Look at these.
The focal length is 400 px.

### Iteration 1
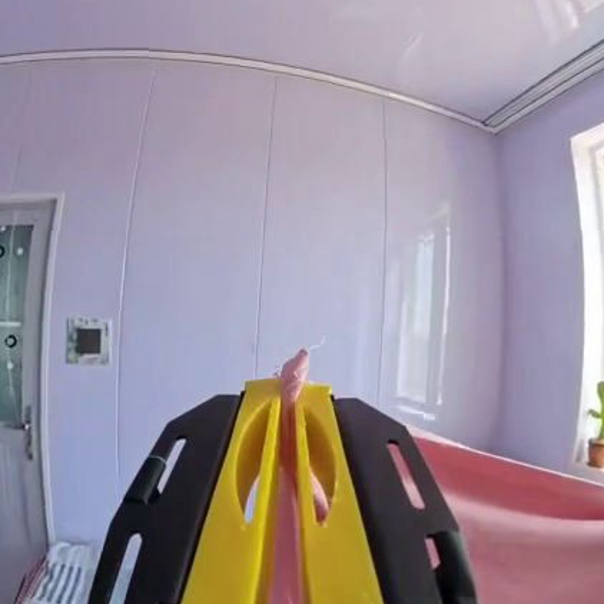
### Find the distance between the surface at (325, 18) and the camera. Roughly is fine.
1.6 m.

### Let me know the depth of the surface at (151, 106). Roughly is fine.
1.7 m.

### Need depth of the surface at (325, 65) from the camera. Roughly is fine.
1.9 m.


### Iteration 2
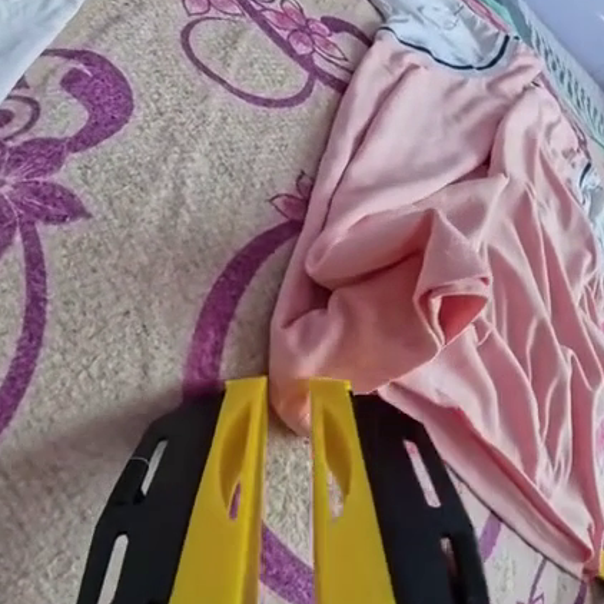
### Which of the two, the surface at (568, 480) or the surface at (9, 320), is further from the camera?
The surface at (568, 480).

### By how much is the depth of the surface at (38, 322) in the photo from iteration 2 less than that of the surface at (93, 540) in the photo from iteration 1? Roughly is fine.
1.3 m.

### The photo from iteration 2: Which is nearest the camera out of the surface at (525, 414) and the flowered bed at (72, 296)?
The flowered bed at (72, 296).

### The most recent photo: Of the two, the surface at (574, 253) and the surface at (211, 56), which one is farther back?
The surface at (574, 253).

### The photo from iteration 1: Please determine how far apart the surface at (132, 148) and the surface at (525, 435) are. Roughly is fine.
2.3 m.

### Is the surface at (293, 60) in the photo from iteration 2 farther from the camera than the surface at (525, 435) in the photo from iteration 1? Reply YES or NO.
NO.

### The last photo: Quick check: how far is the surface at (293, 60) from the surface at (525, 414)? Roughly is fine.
0.3 m.

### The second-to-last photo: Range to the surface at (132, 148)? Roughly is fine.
1.7 m.

